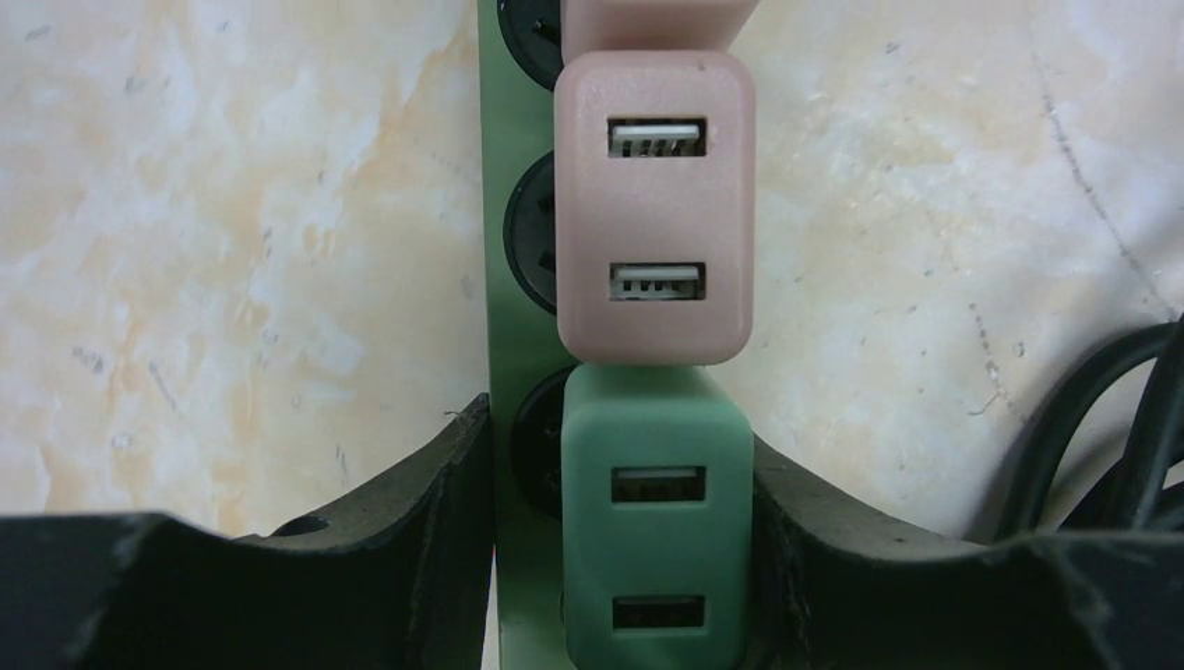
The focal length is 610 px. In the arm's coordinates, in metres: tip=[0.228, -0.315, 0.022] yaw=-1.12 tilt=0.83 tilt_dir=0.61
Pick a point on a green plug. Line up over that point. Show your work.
Green plug: pixel (655, 429)
Spot straight below the gripper: (601, 413)
Offset right in the image ≈ 0.019 m
Offset up in the image ≈ 0.012 m (measured parallel to the ground, though from here the point appears below the landing spot)
Image right, in the arm's axes = (cos(yaw), sin(yaw)) = (cos(-1.12), sin(-1.12)) = (0.436, -0.900)
Image up, in the arm's axes = (-sin(yaw), cos(yaw)) = (0.900, 0.436)
Move = offset right × image right + offset up × image up = 0.019 × (0.436, -0.900) + 0.012 × (0.900, 0.436) = (0.019, -0.012) m
Goal = tip + move = (0.228, -0.315) + (0.019, -0.012) = (0.247, -0.327) m
Distance to move = √(0.019² + (-0.012)²) = 0.022 m
Lined up already (within 0.02 m)? 0.022 ≥ 0.02, so no
